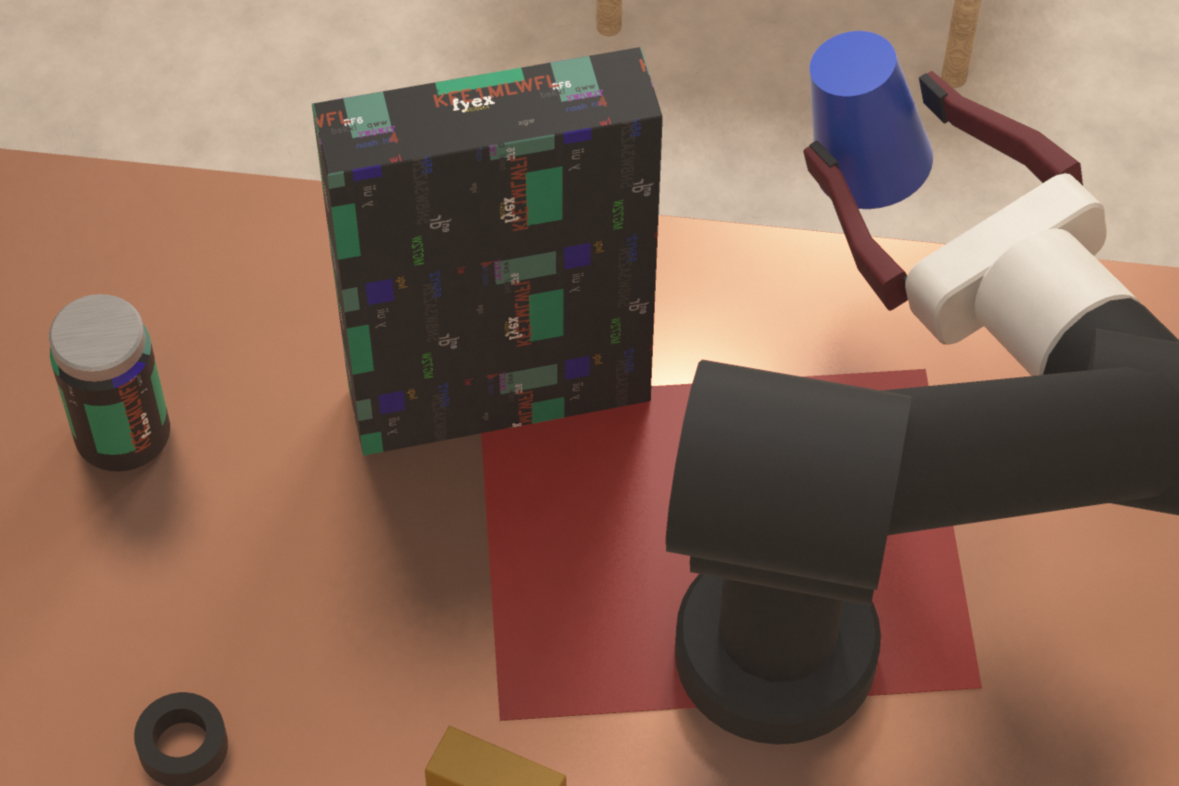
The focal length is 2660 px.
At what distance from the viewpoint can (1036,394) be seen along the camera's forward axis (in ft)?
4.463

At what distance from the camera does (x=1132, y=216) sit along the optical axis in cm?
278.0

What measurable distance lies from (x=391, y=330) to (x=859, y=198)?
0.998 ft

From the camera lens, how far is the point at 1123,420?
1.387 m

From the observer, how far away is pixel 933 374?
5.769 ft

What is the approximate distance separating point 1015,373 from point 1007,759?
282mm

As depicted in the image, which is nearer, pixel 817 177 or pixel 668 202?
pixel 817 177

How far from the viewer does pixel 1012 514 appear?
1.363m

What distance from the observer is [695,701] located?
1.613 m

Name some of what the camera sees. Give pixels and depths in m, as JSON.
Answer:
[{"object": "box", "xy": [495, 246], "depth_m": 1.564}, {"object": "jar", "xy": [109, 382], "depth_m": 1.629}]

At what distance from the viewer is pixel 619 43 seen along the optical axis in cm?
290.8

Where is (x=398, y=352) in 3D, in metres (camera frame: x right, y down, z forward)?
(-0.117, -0.025, 1.633)

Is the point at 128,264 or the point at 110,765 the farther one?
the point at 128,264

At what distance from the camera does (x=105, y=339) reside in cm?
162.6

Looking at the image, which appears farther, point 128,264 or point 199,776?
point 128,264

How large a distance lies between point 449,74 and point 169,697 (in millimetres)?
1388

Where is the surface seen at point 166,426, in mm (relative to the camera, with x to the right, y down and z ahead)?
(-272, 22, 1711)

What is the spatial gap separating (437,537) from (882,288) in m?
0.336
